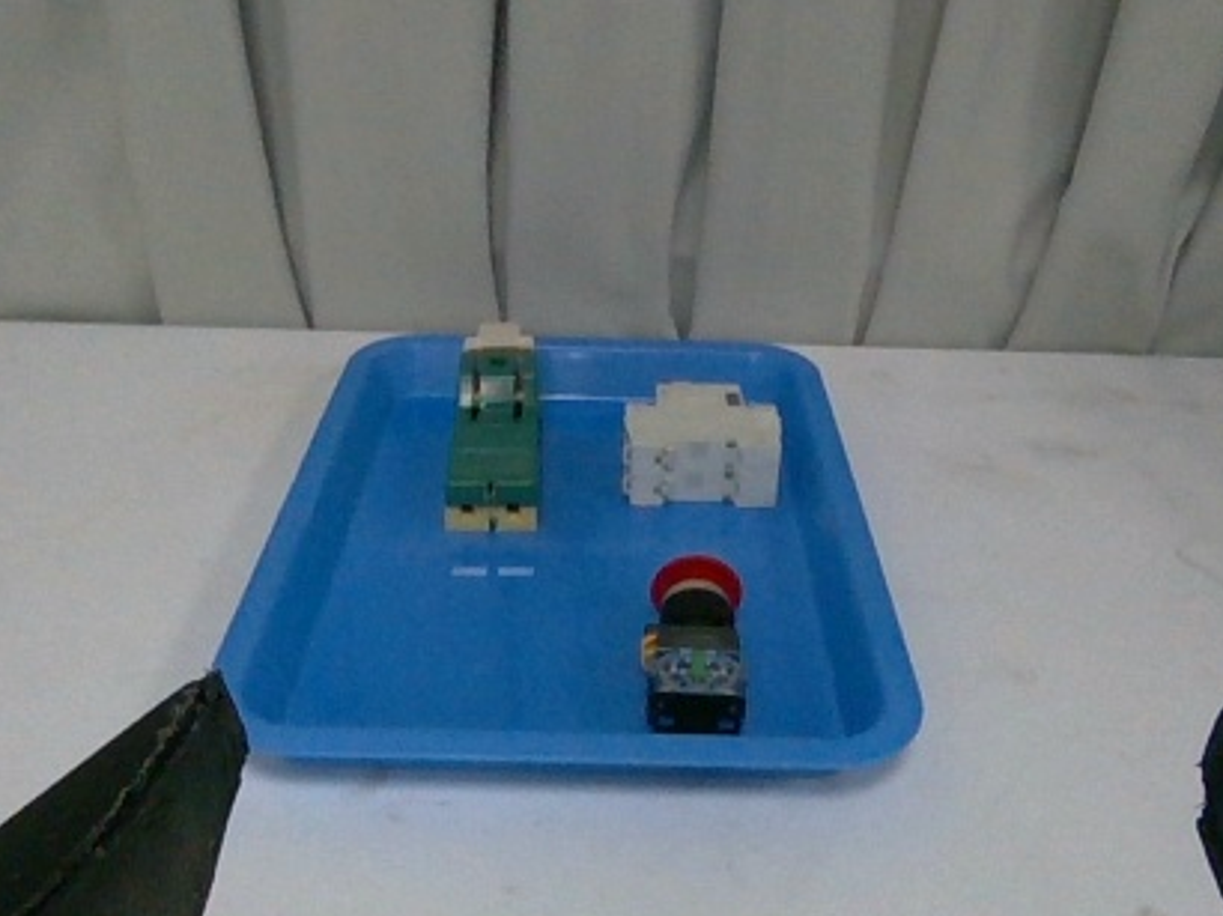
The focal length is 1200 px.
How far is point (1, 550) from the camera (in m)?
0.557
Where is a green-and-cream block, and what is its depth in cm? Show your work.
Pixel: (496, 440)
Edge pixels: (453, 423), (542, 433)
Size in pixels = √((542 - 453)² + (433 - 423)²) = 90 px
Actual size ≈ 4.5 cm
Distance = focal length · actual size / size in pixels = 1200 · 4.5 / 90 = 60.0 cm
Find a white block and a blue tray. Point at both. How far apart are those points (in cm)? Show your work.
White block: at (702, 446), depth ≈ 57.4 cm
Blue tray: at (392, 645), depth ≈ 50.1 cm
Offset across the image ≈ 16.0 cm
Depth offset = 57.4 - 50.1 = 7.3 cm
Total distance = √(offset across the image² + depth offset²) = √(16.0² + 7.3²) = 17.6 cm
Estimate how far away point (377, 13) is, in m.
0.636
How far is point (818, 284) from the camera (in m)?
0.726
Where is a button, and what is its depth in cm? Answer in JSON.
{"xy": [690, 640], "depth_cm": 45.5}
